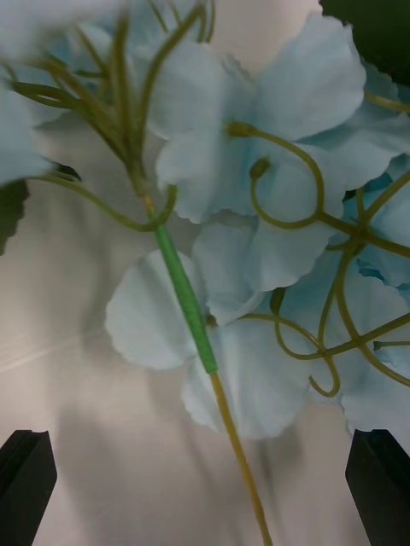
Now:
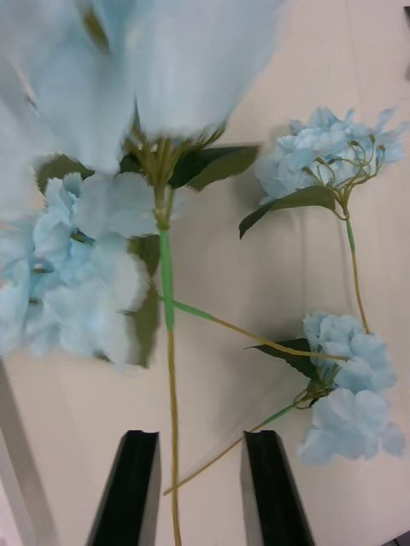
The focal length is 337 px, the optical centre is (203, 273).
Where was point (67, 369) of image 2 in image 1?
out of view
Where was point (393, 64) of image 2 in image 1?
out of view
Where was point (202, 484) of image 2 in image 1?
out of view
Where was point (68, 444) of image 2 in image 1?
out of view
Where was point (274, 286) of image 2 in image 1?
out of view
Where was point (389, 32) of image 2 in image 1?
out of view
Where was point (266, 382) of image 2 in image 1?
out of view
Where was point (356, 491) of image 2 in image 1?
out of view
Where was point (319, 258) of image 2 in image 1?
out of view
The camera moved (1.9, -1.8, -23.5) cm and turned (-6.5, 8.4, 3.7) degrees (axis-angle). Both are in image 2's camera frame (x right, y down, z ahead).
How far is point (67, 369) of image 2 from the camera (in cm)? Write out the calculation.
In image 1: out of view, so can't triangulate
Depth ≈ 34.0 cm
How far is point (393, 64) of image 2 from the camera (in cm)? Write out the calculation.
In image 1: out of view, so can't triangulate
Depth ≈ 40.7 cm
